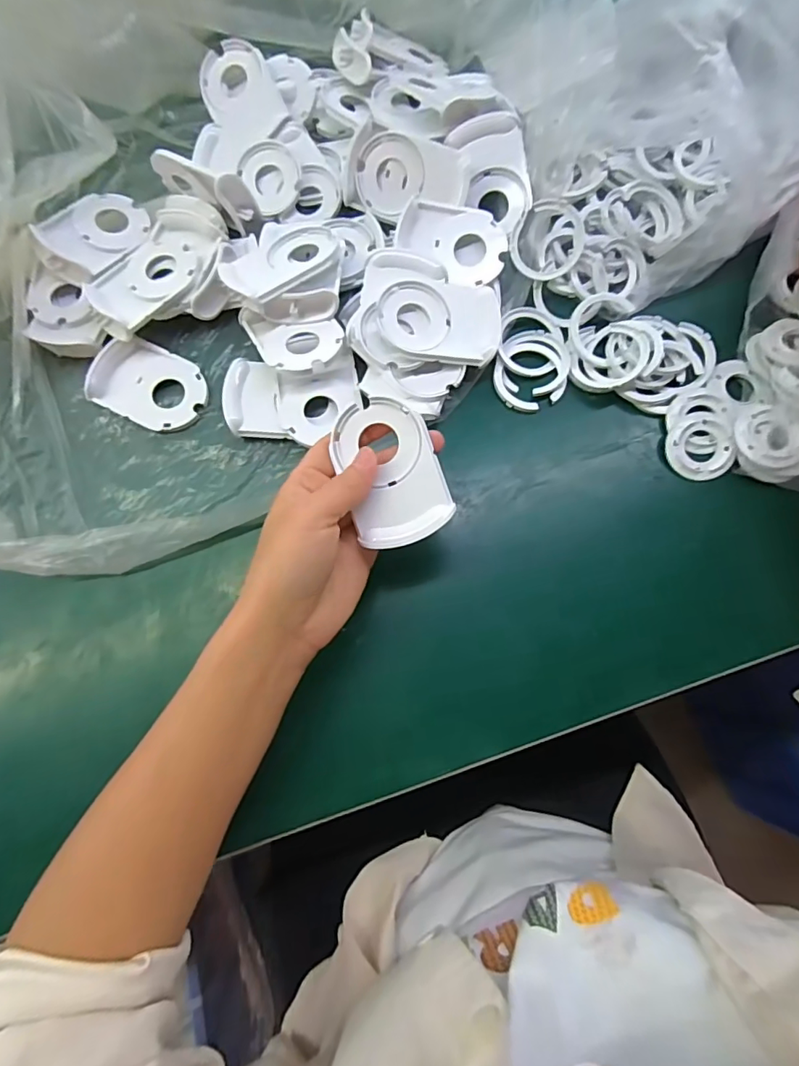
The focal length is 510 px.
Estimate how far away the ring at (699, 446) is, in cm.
34.2
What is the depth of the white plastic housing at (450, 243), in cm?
37.4
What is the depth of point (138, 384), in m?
0.36
